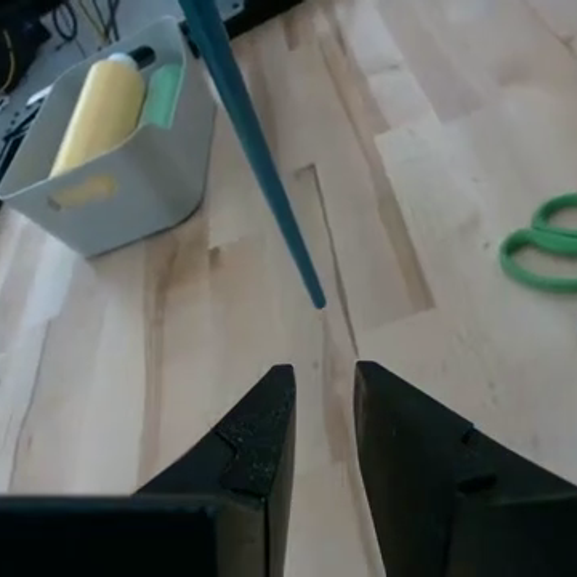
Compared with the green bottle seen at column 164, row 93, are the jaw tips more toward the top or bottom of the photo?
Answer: Bottom.
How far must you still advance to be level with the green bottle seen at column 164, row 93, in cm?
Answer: 37.1
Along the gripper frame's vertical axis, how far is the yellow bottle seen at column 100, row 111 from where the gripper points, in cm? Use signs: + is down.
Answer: -5.2
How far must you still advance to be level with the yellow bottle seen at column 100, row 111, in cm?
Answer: 33.1
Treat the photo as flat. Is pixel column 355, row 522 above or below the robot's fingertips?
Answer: Below.
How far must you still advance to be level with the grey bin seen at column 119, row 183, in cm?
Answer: 26.9
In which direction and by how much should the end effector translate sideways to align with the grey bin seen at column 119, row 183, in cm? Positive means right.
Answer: -12.0
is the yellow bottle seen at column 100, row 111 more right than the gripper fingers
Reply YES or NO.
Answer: NO.
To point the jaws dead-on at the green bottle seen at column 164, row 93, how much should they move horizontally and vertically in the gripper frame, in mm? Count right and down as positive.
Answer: (-105, -65)
